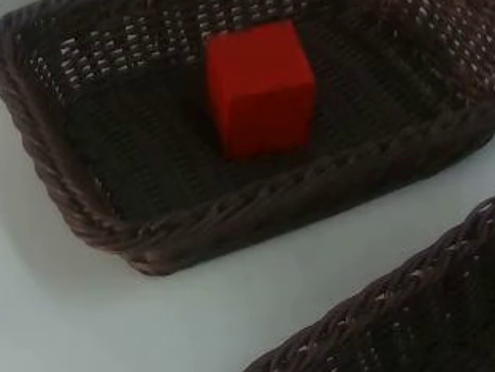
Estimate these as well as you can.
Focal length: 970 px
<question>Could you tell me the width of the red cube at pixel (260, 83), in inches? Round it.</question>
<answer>about 2 in</answer>
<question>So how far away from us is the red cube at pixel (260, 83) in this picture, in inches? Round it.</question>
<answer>about 21 in</answer>
